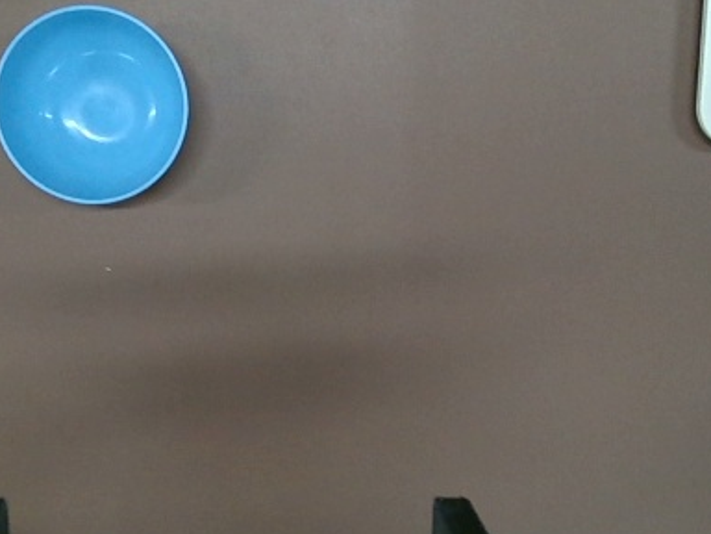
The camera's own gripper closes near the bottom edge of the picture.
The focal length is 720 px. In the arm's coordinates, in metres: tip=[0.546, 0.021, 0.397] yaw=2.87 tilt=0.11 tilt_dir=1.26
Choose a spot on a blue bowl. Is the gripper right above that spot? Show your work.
Blue bowl: pixel (87, 99)
Going straight down, the gripper lands at: (257, 218)
Error right in the image ≈ -0.125 m
Error up in the image ≈ 0.095 m
Image right, in the arm's axes = (cos(yaw), sin(yaw)) = (cos(2.87), sin(2.87)) = (-0.963, 0.268)
Image up, in the arm's axes = (-sin(yaw), cos(yaw)) = (-0.268, -0.963)
Move = error right × image right + error up × image up = -0.125 × (-0.963, 0.268) + 0.095 × (-0.268, -0.963) = (0.095, -0.125) m
Target = tip + move = (0.546, 0.021) + (0.095, -0.125) = (0.641, -0.104) m
Length of the move = √(0.095² + (-0.125)²) = 0.157 m
Lined up (within 0.02 m)? 0.157 ≥ 0.02, so no
